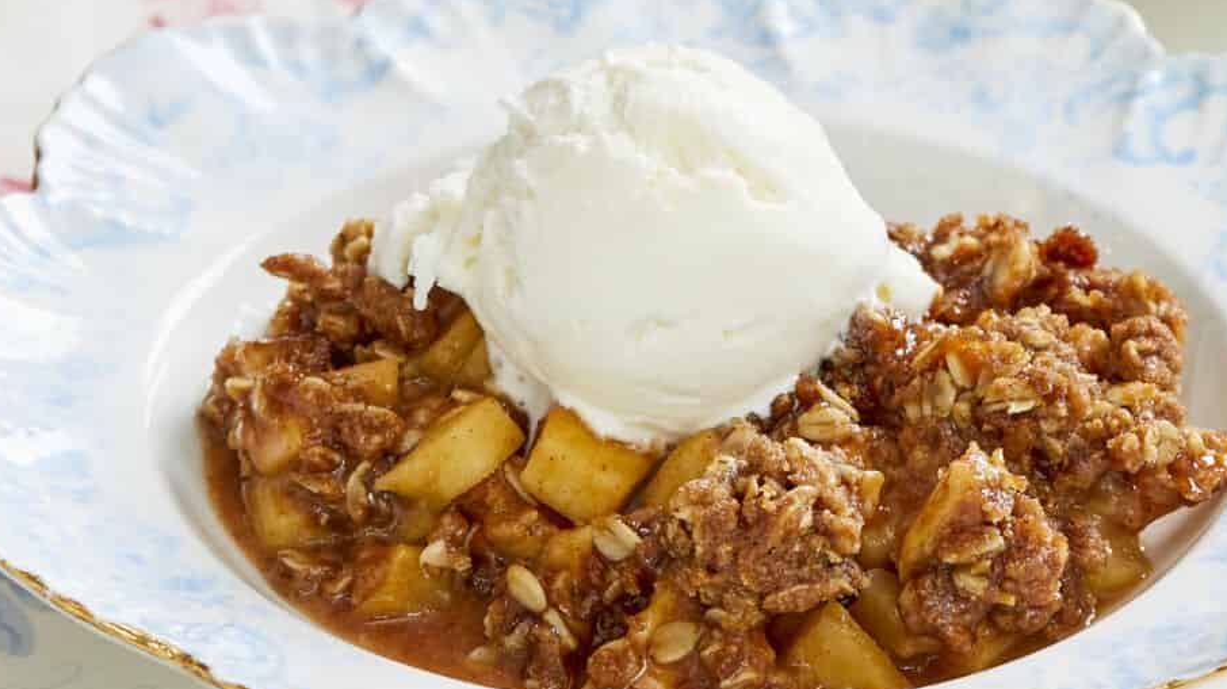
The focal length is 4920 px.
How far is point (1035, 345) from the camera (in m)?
0.625
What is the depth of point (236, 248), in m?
0.667
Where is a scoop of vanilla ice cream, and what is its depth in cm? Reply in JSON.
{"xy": [650, 244], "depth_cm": 62.2}
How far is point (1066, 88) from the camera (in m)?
0.688
